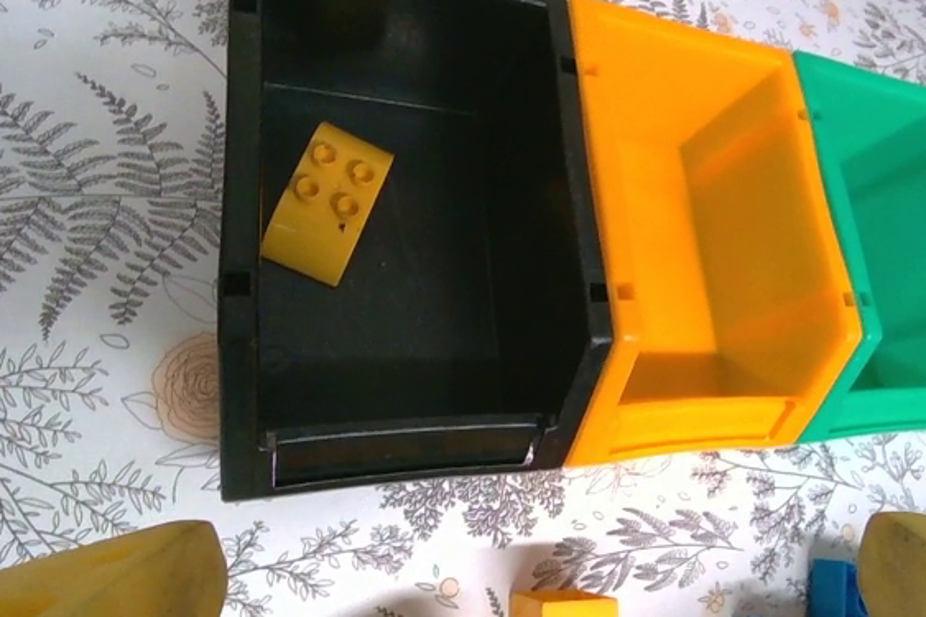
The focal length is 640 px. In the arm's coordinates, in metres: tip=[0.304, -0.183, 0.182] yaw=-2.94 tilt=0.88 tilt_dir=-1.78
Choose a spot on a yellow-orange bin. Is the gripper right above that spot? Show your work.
Yellow-orange bin: at (729, 290)
Where the gripper would land: (343, 540)
Gap right in the image: about 0.177 m
Gap up in the image: about 0.116 m
Image right, in the arm's axes = (cos(yaw), sin(yaw)) = (cos(-2.94), sin(-2.94)) = (-0.980, -0.200)
Image up, in the arm's axes = (-sin(yaw), cos(yaw)) = (0.200, -0.980)
Move = gap right * image right + gap up * image up = 0.177 * (-0.980, -0.200) + 0.116 * (0.200, -0.980) = (-0.150, -0.149) m
New position = tip + move = (0.304, -0.183) + (-0.150, -0.149) = (0.154, -0.332) m
Length of the move = sqrt((-0.150)^2 + (-0.149)^2) = 0.211 m
Lined up (within 0.02 m)? 0.211 >= 0.02, so no
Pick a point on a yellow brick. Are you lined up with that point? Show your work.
Yellow brick: at (328, 203)
Where the gripper would land: (343, 540)
Gap right in the image: about -0.020 m
Gap up in the image: about 0.121 m
Image right, in the arm's axes = (cos(yaw), sin(yaw)) = (cos(-2.94), sin(-2.94)) = (-0.980, -0.200)
Image up, in the arm's axes = (-sin(yaw), cos(yaw)) = (0.200, -0.980)
Move = gap right * image right + gap up * image up = -0.020 * (-0.980, -0.200) + 0.121 * (0.200, -0.980) = (0.044, -0.115) m
New position = tip + move = (0.304, -0.183) + (0.044, -0.115) = (0.348, -0.298) m
Length of the move = sqrt(0.044^2 + (-0.115)^2) = 0.123 m
Lined up (within 0.02 m)? 0.123 >= 0.02, so no
